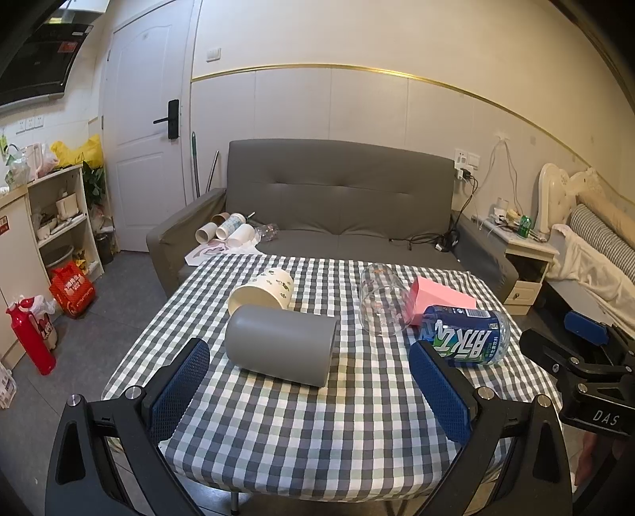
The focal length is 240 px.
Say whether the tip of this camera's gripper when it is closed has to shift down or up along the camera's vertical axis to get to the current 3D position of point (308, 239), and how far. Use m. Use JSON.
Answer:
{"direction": "up", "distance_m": 0.176}

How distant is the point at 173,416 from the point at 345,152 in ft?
3.867

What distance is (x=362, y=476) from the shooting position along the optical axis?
0.145 m

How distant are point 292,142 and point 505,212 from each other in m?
1.221

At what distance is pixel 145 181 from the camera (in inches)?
51.22

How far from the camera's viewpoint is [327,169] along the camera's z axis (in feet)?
3.557

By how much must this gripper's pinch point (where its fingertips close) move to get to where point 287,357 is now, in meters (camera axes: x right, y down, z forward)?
(-0.018, 0.041, 0.076)

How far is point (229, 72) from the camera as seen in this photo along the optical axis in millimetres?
947

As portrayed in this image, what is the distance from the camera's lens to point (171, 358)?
242mm

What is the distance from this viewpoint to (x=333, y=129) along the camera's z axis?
1070mm

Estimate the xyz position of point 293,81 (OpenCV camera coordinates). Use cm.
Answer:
(-7.3, -96.0, 96.2)

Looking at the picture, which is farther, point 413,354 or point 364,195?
point 364,195

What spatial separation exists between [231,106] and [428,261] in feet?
4.119

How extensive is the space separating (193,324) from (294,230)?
897mm

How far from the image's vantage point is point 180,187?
1.305m

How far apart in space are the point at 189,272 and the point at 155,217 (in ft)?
3.076

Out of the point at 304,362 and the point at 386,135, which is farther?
the point at 386,135

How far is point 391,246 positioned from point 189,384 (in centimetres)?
106.8

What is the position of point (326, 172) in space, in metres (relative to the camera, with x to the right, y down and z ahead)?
(0.090, -0.467, 1.089)

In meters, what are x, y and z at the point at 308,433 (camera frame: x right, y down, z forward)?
(0.001, 0.145, 0.184)

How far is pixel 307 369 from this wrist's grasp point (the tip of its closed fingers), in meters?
0.090

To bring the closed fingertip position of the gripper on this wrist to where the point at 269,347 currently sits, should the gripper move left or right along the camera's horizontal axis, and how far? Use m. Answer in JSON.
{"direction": "left", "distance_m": 0.034}

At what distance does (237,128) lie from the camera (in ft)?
3.632

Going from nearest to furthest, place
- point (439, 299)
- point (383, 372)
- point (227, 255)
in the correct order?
point (383, 372) → point (439, 299) → point (227, 255)

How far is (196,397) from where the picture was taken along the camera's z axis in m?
0.205

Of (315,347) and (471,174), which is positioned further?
(471,174)

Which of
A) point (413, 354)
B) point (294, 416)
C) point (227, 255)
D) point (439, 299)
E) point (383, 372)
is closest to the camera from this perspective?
point (413, 354)
